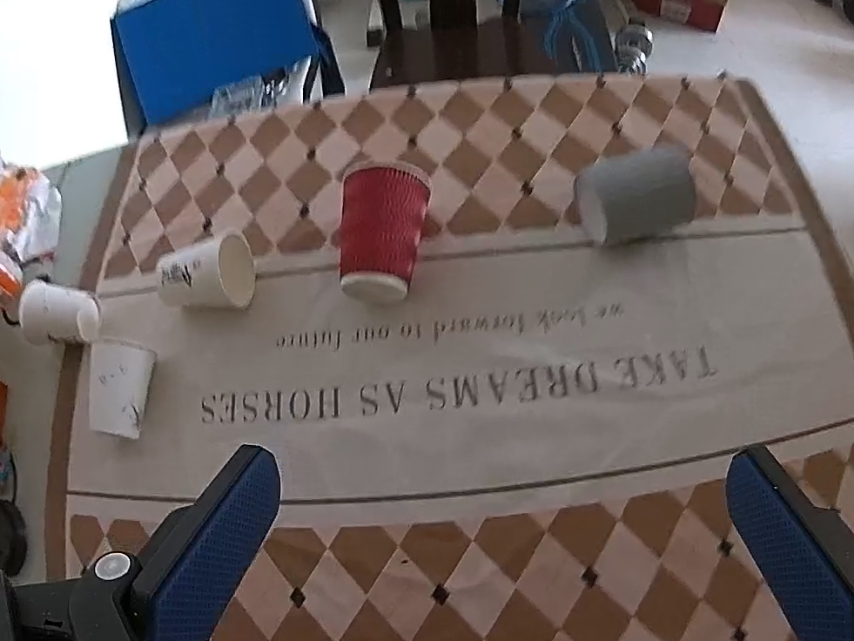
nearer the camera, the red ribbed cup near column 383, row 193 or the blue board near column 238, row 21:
the red ribbed cup
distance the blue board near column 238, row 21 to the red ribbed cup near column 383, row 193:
88 cm
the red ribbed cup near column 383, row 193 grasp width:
7 cm
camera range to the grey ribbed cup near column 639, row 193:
48 cm
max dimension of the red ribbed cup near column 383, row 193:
13 cm
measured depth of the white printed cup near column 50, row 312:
42 cm
